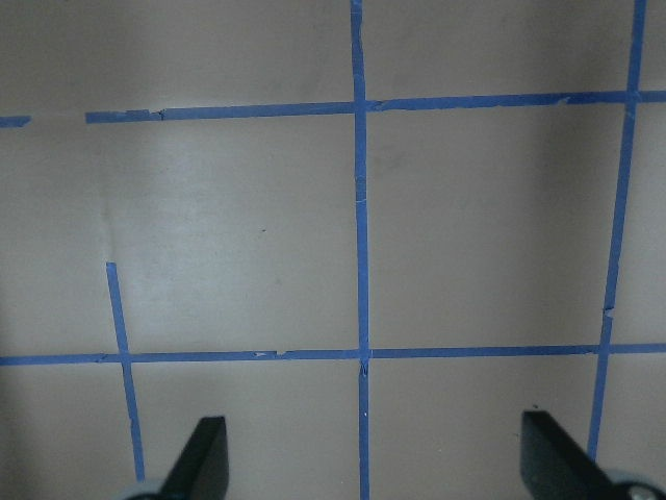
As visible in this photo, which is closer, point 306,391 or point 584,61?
point 584,61

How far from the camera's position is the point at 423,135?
438 millimetres

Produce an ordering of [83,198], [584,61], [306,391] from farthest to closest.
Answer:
1. [306,391]
2. [83,198]
3. [584,61]

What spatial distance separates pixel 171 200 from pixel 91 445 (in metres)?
0.291

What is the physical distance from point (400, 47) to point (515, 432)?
1.312 feet

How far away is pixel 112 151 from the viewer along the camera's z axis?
45.0 cm

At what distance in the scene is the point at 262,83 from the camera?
0.432 meters

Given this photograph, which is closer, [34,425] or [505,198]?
[505,198]

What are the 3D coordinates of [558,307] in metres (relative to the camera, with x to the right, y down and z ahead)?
(0.218, 0.056, 0.472)

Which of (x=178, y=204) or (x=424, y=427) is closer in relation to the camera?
(x=178, y=204)

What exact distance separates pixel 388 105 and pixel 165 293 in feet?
0.920

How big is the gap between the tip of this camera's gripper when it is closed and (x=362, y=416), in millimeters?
367

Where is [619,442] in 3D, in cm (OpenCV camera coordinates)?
(29.8, 20.1, 50.5)

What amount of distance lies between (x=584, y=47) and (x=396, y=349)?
323 mm

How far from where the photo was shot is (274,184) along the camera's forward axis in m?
0.453

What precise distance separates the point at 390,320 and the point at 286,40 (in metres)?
0.277

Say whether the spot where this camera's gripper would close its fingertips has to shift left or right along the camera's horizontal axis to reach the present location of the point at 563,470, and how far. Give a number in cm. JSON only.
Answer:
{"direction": "right", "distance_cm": 4.4}

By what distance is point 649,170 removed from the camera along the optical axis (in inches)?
17.25

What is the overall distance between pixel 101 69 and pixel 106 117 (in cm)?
4.2

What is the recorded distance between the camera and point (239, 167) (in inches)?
17.72

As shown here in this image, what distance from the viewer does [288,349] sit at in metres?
0.492

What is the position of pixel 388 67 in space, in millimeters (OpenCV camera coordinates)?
(47, -160, 425)

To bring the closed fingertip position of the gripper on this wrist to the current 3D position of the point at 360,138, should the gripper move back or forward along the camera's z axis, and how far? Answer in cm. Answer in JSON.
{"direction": "forward", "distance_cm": 28.0}

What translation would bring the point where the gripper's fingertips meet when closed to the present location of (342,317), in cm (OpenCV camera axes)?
(-0.4, 0.9, 32.2)

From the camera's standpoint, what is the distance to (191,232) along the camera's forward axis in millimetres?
466

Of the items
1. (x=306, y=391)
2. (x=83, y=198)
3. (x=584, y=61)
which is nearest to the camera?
(x=584, y=61)

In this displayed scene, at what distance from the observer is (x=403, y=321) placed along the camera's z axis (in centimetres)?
48.1
